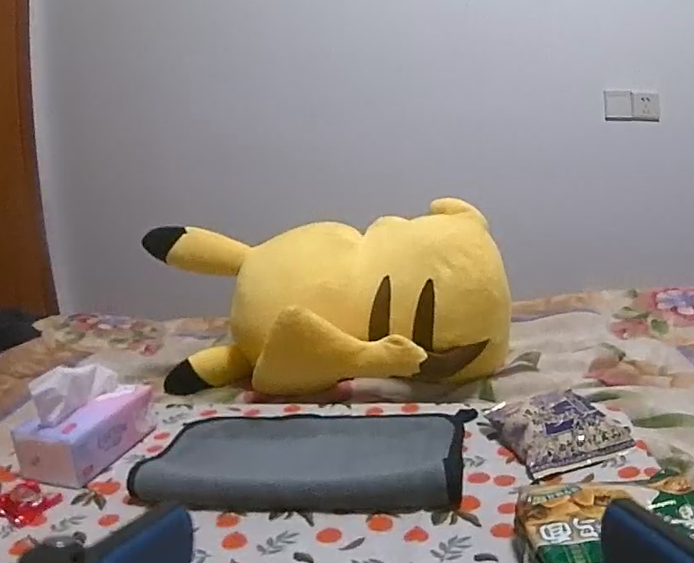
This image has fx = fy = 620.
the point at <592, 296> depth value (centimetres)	110.0
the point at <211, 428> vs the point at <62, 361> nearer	point at <211, 428>
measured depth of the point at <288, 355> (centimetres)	76.3
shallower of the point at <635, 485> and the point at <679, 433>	point at <635, 485>
